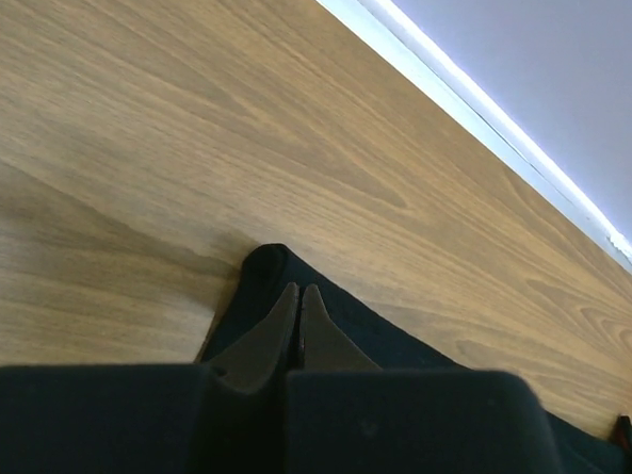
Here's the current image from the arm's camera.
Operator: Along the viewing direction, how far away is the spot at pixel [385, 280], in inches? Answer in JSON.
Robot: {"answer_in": 10.1}
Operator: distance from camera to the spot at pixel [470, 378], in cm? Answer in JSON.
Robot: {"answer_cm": 3.3}
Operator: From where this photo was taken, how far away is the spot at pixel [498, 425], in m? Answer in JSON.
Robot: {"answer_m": 0.031}
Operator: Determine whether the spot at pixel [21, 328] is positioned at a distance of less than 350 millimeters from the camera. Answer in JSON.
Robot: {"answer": true}
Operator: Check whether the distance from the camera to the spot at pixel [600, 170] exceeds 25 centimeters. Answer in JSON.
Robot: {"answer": true}
